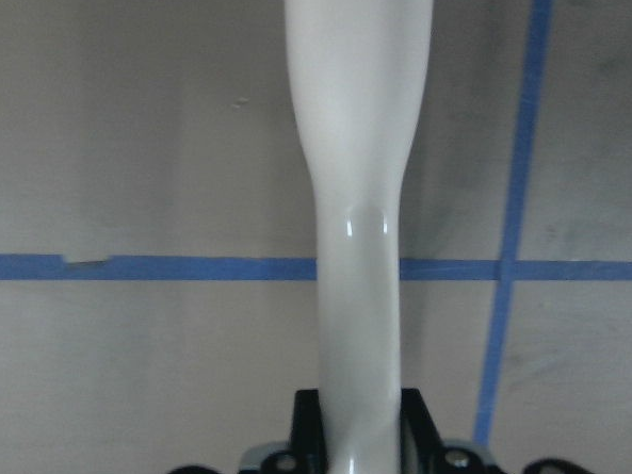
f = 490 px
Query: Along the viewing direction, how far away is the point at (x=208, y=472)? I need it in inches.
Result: about 4.2 in
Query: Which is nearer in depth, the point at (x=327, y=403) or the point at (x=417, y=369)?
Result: the point at (x=327, y=403)
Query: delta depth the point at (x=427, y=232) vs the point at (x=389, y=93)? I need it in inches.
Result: about 3.4 in
